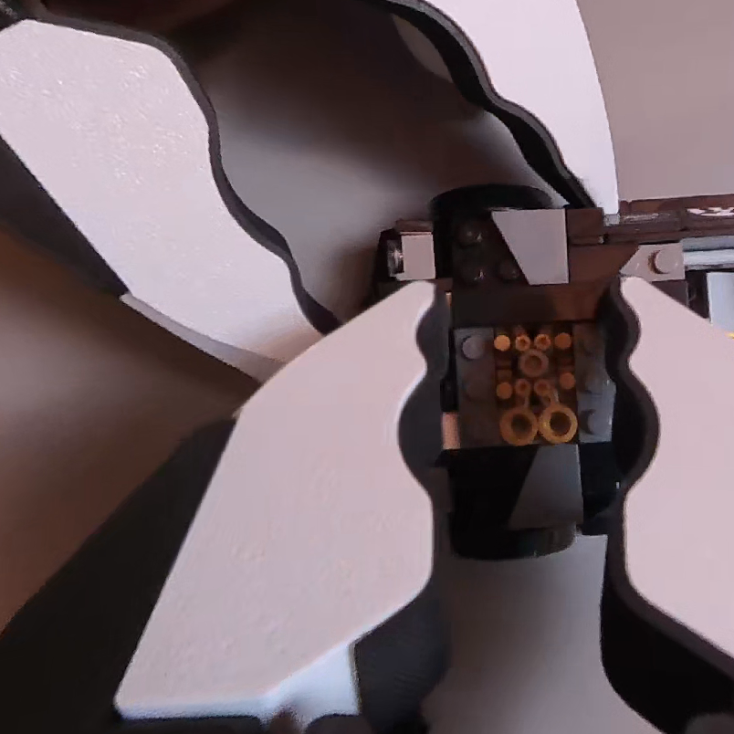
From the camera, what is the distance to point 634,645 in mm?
69

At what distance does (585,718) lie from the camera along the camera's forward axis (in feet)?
0.546

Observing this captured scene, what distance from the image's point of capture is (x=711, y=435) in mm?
84

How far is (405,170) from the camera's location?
18.2 centimetres

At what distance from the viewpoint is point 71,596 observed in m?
0.081

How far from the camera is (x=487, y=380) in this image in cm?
14.5

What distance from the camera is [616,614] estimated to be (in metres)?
0.070

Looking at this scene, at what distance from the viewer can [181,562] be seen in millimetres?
82
